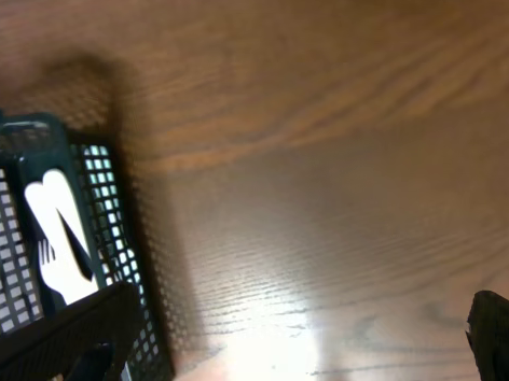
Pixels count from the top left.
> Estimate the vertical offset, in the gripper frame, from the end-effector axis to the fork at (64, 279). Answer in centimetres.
down 15.5 centimetres
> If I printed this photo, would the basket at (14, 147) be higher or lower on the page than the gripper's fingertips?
higher
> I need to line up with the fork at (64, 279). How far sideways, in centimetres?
left 23.6 centimetres
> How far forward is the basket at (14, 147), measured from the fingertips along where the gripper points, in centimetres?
22.5 centimetres
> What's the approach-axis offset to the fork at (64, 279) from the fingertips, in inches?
7.9 inches
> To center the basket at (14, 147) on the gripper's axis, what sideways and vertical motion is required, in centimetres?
left 26.1 centimetres, down 2.7 centimetres
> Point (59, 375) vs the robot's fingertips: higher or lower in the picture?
lower
